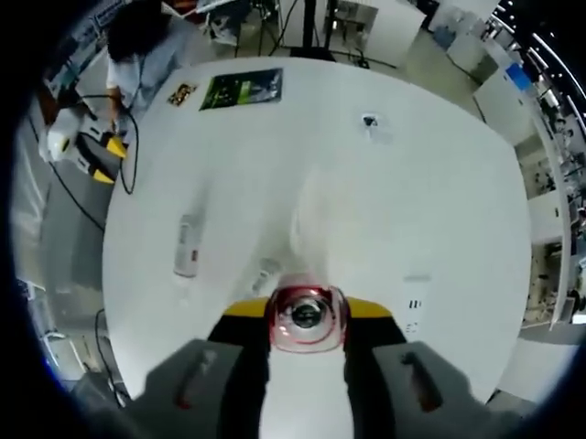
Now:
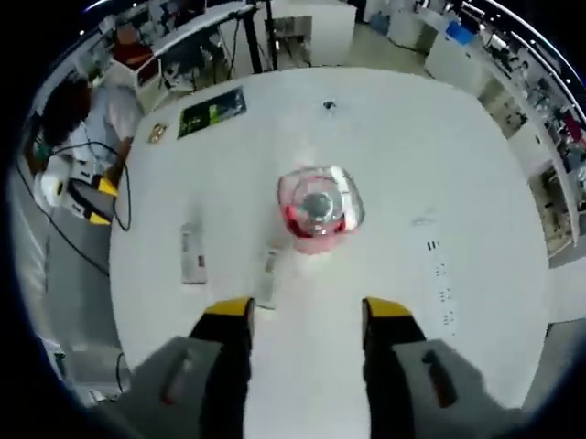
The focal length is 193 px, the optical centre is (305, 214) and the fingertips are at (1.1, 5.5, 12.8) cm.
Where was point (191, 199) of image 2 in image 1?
[200, 181]
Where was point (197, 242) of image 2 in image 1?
[195, 236]
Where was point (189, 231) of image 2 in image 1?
[189, 224]
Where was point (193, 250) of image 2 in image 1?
[189, 243]
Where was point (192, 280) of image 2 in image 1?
[183, 272]
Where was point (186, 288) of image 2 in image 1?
[176, 278]
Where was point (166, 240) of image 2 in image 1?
[165, 218]
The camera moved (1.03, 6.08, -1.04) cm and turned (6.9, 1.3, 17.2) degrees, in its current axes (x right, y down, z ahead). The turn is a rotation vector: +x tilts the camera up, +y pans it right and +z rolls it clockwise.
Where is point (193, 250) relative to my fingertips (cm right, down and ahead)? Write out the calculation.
In image 1: (189, 243)
Lens distortion: too large to triangulate
Estimated depth ~ 21.2 cm
Right of the camera ~ -14.3 cm
Down from the camera ~ 4.5 cm
From the fingertips = (right, down, depth) - fingertips = (-14.3, 4.5, 21.2) - (1.1, 5.5, 12.8) = (-15.4, -1.0, 8.4) cm
Would the fingertips close on that exact spot? no
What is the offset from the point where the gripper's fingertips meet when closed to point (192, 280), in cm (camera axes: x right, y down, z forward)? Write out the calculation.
In image 1: (183, 272)
Lens distortion: too large to triangulate
Estimated depth ~ 19.8 cm
Right of the camera ~ -14.0 cm
Down from the camera ~ 8.1 cm
From the fingertips = (right, down, depth) - fingertips = (-14.0, 8.1, 19.8) - (1.1, 5.5, 12.8) = (-15.1, 2.6, 7.0) cm
Would the fingertips close on that exact spot? no
